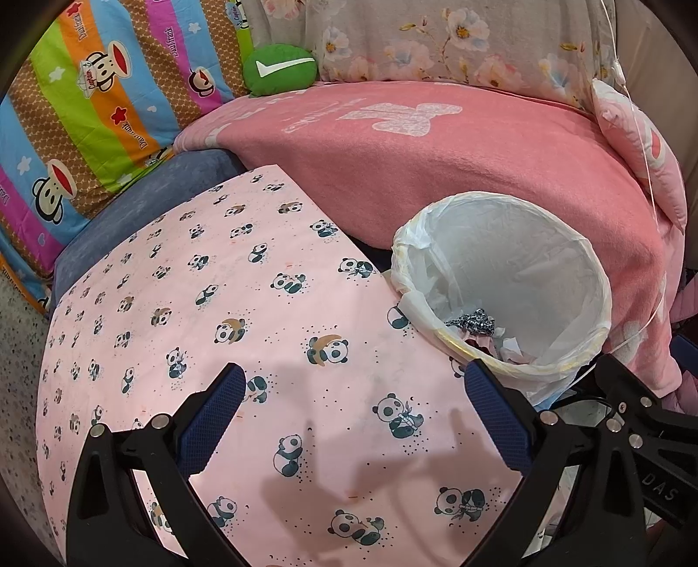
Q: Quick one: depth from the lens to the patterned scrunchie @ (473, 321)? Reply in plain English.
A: The patterned scrunchie @ (473, 321) sits about 0.415 m away.
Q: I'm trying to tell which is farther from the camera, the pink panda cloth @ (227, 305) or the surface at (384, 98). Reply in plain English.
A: The surface at (384, 98) is more distant.
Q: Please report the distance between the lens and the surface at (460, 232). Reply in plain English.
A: About 0.341 m from the camera.
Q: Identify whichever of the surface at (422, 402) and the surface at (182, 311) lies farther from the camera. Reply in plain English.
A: That would be the surface at (182, 311).
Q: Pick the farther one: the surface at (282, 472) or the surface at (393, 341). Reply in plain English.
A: The surface at (393, 341), by depth.
